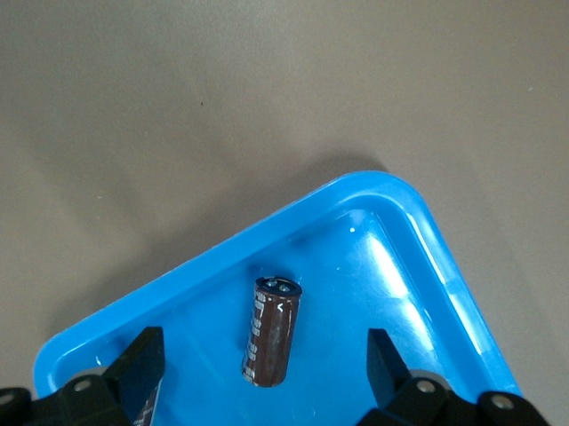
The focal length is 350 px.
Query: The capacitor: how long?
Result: The length of the capacitor is about 6.6 cm.
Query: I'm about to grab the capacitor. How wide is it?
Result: Side to side, the width of the capacitor is about 2.5 cm.
